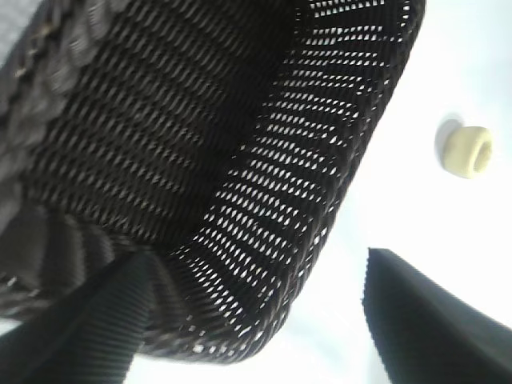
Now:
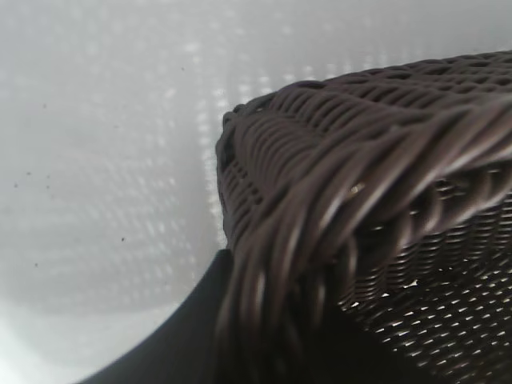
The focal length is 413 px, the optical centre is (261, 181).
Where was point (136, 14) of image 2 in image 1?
out of view
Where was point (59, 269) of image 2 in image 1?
out of view
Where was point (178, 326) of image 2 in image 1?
on the gripper
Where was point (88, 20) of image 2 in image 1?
out of view
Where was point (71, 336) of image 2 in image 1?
out of view
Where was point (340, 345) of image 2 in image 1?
on the gripper
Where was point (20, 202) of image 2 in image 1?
out of view
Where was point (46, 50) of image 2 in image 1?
out of view
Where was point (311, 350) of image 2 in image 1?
on the gripper
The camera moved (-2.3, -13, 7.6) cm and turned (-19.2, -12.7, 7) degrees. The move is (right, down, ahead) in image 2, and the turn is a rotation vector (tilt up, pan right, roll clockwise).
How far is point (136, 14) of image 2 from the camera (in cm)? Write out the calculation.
Same point in image 1: out of view, so can't triangulate
Estimated depth ≈ 13.9 cm
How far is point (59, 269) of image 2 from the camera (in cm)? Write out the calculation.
Same point in image 1: out of view, so can't triangulate
Estimated depth ≈ 16.5 cm
